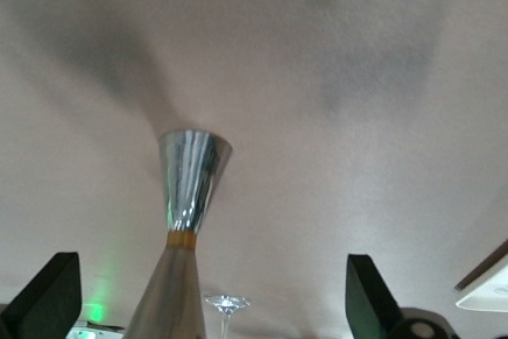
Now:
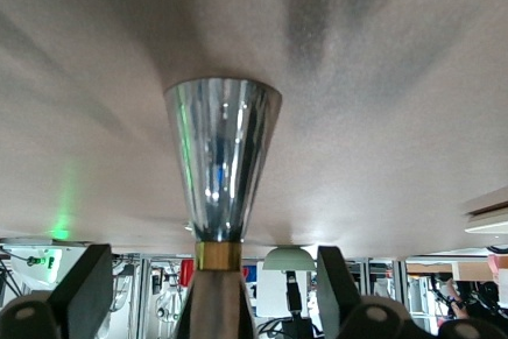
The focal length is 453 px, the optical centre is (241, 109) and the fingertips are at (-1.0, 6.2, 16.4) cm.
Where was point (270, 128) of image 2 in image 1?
[223, 166]
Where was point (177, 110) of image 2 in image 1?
[165, 150]
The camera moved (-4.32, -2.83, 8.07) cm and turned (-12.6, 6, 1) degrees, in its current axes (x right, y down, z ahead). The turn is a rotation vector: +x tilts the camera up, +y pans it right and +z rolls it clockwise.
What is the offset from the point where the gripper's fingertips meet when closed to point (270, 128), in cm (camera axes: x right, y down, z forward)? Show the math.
Match in image 1: (223, 166)
Lens distortion: small
With the camera's turn undone = (223, 166) rotated by (12.6, -6, -1) degrees = (175, 67)
Parallax in x = 175 - 270 = -95 px
Pixels from centre = 175 - 241 = -66 px
Depth = (focal length * move right - pixels from centre * move ahead) / parallax = (453 * (-4.32) - (-66) * 8.07) / (-95) = (-1956.96 - (-532.62)) / (-95) = -1424.34 / (-95) = 15.0 cm
Right of the camera = (x - centre x) * depth / focal length = (270 - 241) * 15.0 / 453 = 1.0 cm
Down from the camera = (y - centre y) * depth / focal length = (128 - 109) * 15.0 / 453 = 0.6 cm
Offset = (right, down, depth) - fingertips = (1.0, 0.6, 15.0) - (-1.0, 6.2, 16.4) = (2.0, -5.6, -1.4) cm
Is that point where the fingertips would close? no
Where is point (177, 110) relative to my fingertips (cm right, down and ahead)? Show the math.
Match in image 1: (165, 150)
Lens distortion: small
With the camera's turn undone = (165, 150) rotated by (12.6, -6, -1) degrees = (114, 51)
Parallax in x = 114 - 177 = -63 px
Pixels from centre = 114 - 241 = -127 px
Depth = (focal length * move right - pixels from centre * move ahead) / parallax = (453 * (-4.32) - (-127) * 8.07) / (-63) = (-1956.96 - (-1024.89)) / (-63) = -932.07 / (-63) = 14.8 cm
Right of the camera = (x - centre x) * depth / focal length = (177 - 241) * 14.8 / 453 = -2.1 cm
Down from the camera = (y - centre y) * depth / focal length = (110 - 109) * 14.8 / 453 = 0.0 cm
Offset = (right, down, depth) - fingertips = (-2.1, 0.0, 14.8) - (-1.0, 6.2, 16.4) = (-1.1, -6.2, -1.6) cm
Is that point where the fingertips would close? no
